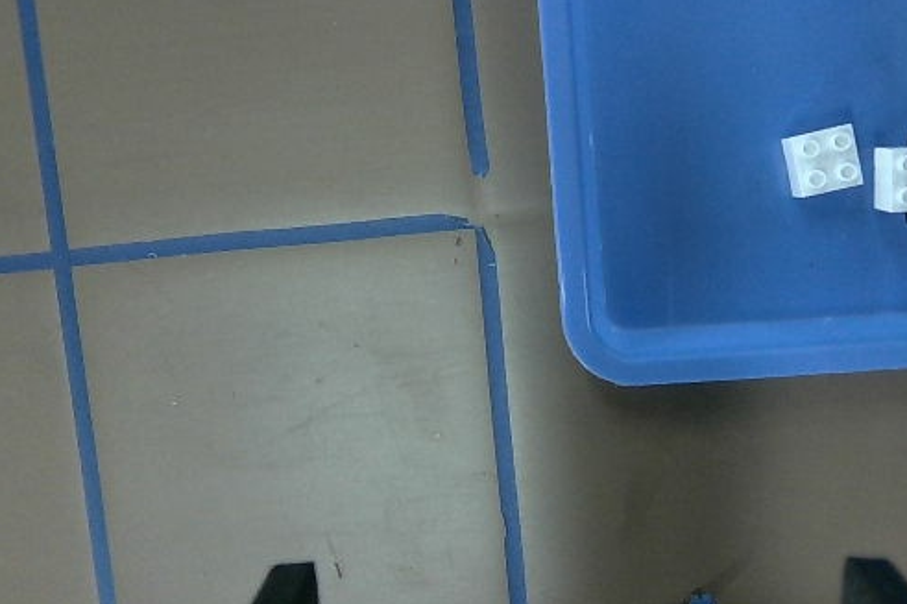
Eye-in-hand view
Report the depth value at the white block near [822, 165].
44.2 cm.

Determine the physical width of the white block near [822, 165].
3.6 cm.

